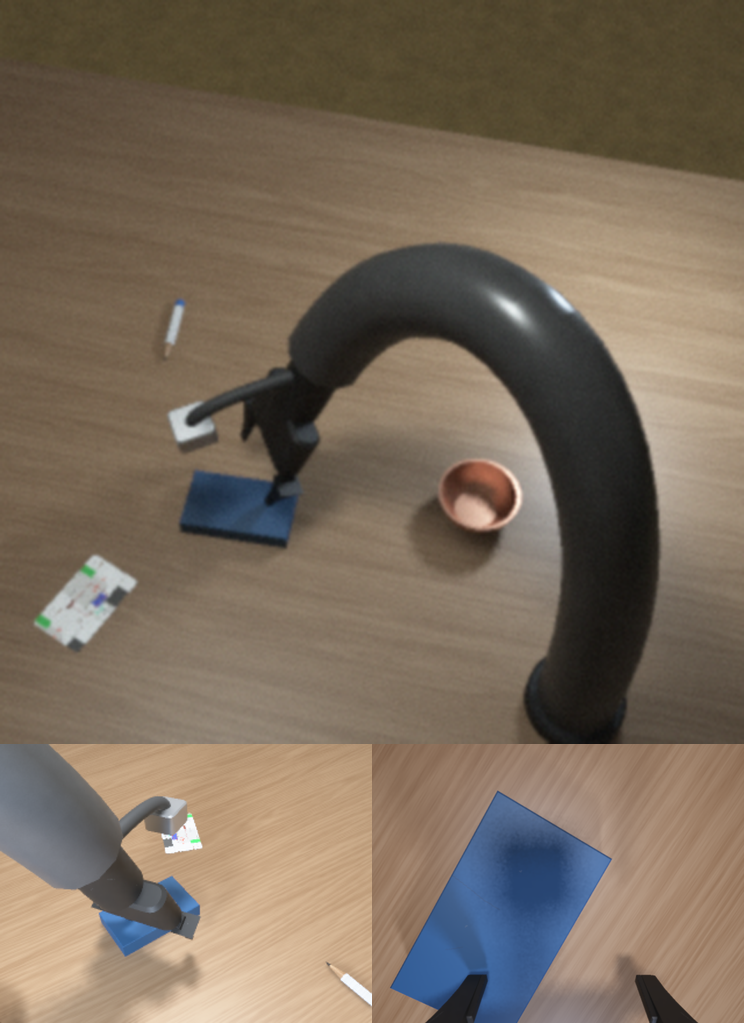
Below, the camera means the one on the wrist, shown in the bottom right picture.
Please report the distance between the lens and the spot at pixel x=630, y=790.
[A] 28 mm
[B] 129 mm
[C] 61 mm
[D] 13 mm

[B]

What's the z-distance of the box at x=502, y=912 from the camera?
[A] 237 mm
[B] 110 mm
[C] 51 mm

[B]

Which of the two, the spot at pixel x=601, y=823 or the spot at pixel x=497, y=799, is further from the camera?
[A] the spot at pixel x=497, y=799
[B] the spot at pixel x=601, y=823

[B]

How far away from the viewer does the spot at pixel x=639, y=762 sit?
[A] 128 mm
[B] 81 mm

[A]

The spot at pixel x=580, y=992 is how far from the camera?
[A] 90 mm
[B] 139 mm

[B]

